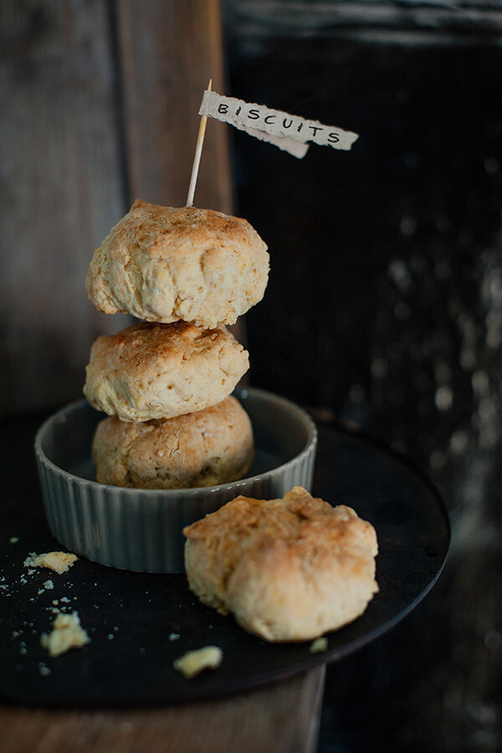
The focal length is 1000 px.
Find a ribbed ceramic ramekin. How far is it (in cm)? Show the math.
Position in the image: (158, 511)
Edge pixels: (45, 511), (314, 451)
Apparent span = sqrt((314 - 45)^2 + (511 - 451)^2) = 276 px
True span ≈ 10.3 cm
Distance from the camera = focal length * true span / apparent span = 1000 * 10.3 / 276 = 37.3 cm
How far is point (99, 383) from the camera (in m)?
0.378
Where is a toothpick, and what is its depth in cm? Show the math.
Position in the image: (197, 156)
Edge pixels: (189, 206), (211, 79)
Apparent span = sqrt((211 - 189)^2 + (206 - 79)^2) = 129 px
True span ≈ 4.9 cm
Distance from the camera = focal length * true span / apparent span = 1000 * 4.9 / 129 = 38.0 cm
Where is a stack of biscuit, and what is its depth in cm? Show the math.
Position in the image: (174, 346)
Edge pixels: (164, 487), (181, 208)
Apparent span = sqrt((181 - 164)^2 + (487 - 208)^2) = 280 px
True span ≈ 10.3 cm
Distance from the camera = focal length * true span / apparent span = 1000 * 10.3 / 280 = 36.8 cm
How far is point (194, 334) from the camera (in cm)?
37.8
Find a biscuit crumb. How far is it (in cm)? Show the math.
Position in the image: (52, 560)
Edge pixels: (24, 560), (76, 560)
Apparent span = 76 - 24 = 52 px
True span ≈ 1.9 cm
Distance from the camera = focal length * true span / apparent span = 1000 * 1.9 / 52 = 36.5 cm
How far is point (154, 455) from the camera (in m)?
0.378
